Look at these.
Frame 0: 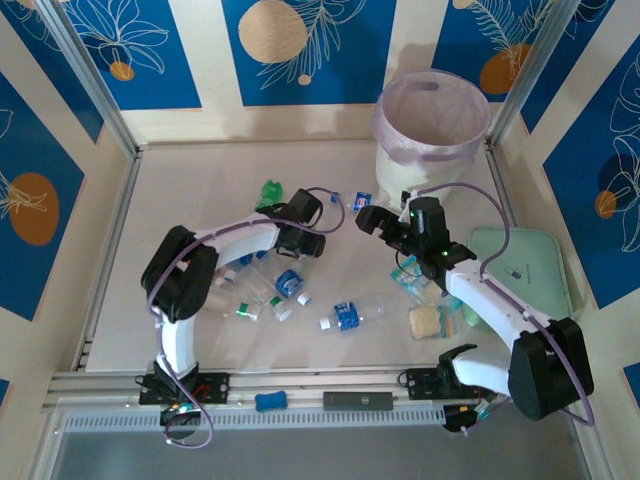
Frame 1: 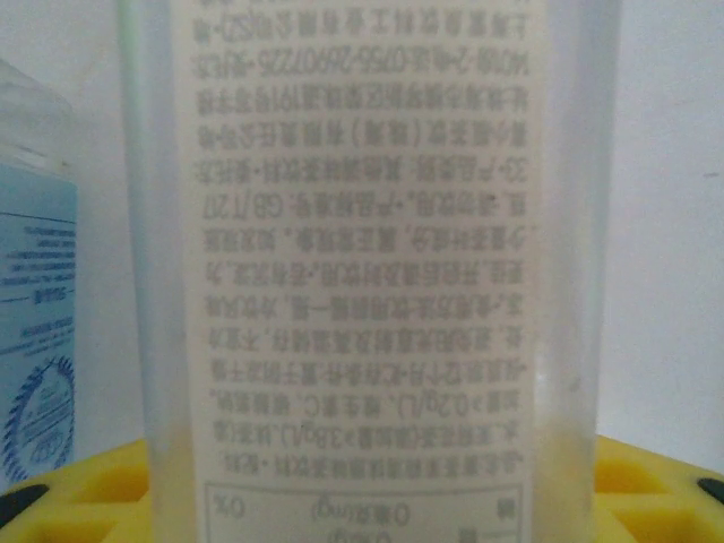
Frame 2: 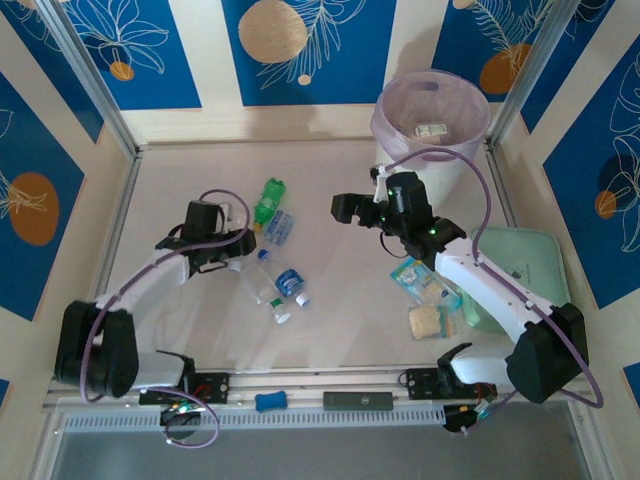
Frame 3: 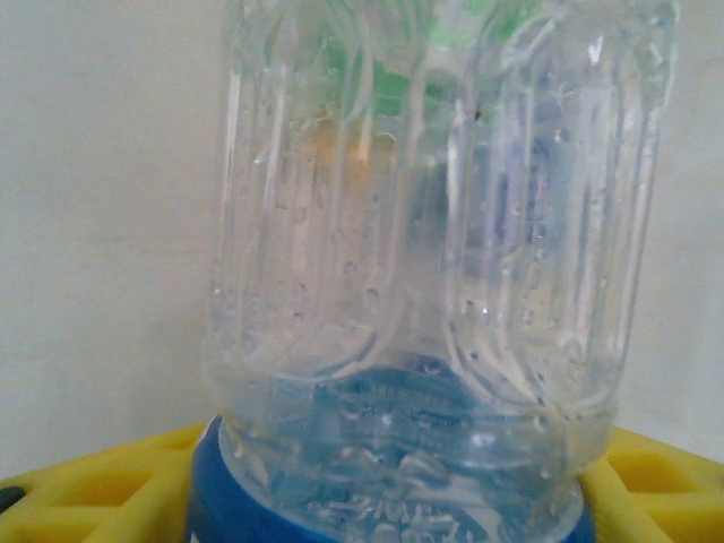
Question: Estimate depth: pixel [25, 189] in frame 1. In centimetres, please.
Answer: 9.1 centimetres

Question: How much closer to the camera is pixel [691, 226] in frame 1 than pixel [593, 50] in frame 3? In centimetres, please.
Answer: 13.1 centimetres

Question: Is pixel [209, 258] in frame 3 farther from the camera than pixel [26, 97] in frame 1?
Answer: Yes

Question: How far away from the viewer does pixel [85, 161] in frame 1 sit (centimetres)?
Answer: 11.5 centimetres

